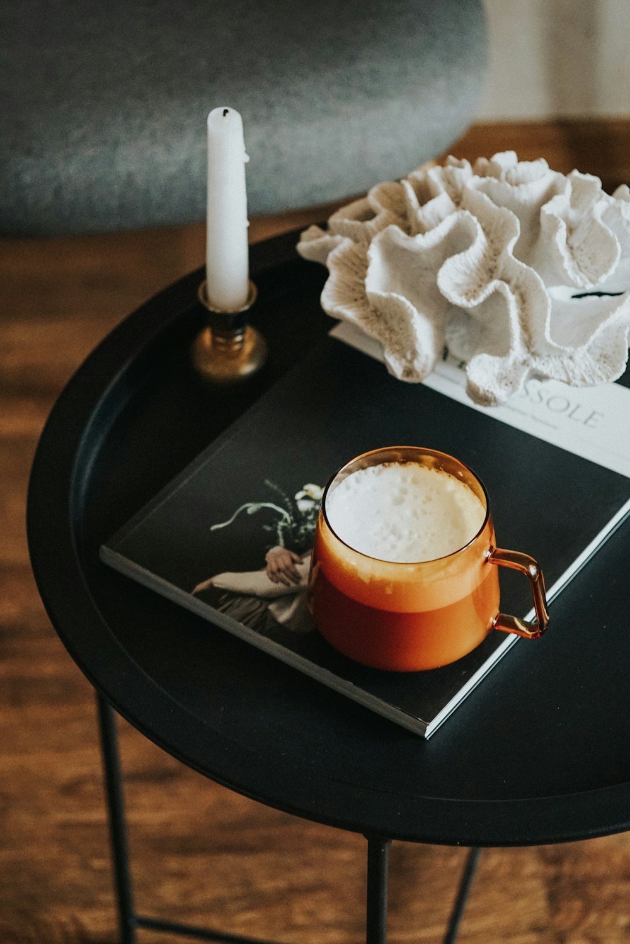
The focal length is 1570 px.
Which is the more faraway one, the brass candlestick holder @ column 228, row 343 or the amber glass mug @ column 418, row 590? the brass candlestick holder
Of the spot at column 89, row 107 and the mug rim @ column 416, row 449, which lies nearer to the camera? the mug rim @ column 416, row 449
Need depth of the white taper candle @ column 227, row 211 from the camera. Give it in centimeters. 91.8 centimeters
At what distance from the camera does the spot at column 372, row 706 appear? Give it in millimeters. 804 millimeters
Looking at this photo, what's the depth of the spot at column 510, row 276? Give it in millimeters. 891 millimeters
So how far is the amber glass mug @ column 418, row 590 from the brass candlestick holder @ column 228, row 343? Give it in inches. 11.1 inches
